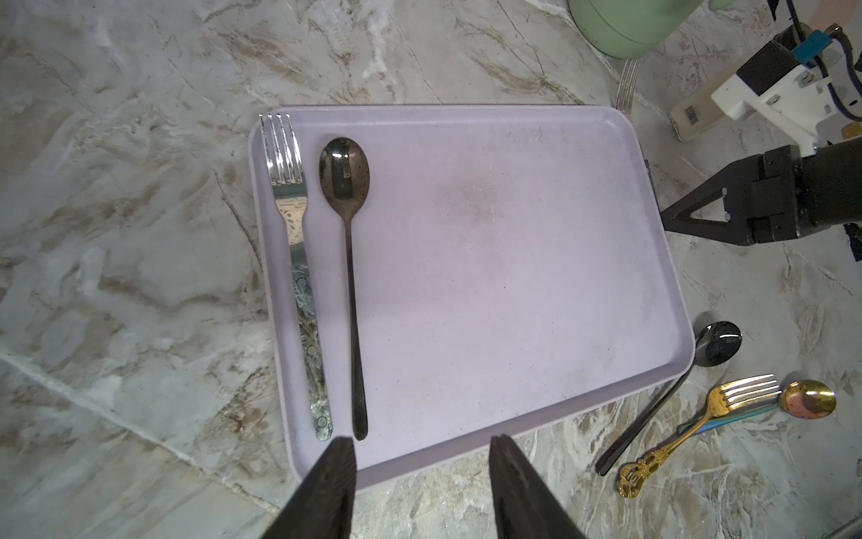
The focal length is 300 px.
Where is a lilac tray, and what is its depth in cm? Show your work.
Location: (525, 319)
Edges: (465, 105), (521, 433)
Size in the image = √((521 - 465)² + (433 - 105)²) = 333 px
Real size ≈ 27.1 cm
Depth = focal length · real size / size in the image = 300 · 27.1 / 333 = 24.4 cm
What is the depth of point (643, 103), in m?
0.35
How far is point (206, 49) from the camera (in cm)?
23.2
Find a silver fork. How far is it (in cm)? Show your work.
Location: (279, 148)
Edges: (275, 114), (332, 430)
Size in the image = √((332 - 275)² + (430 - 114)²) = 321 px
Real size ≈ 22.3 cm
Depth = focal length · real size / size in the image = 300 · 22.3 / 321 = 20.8 cm
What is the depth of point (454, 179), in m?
0.27
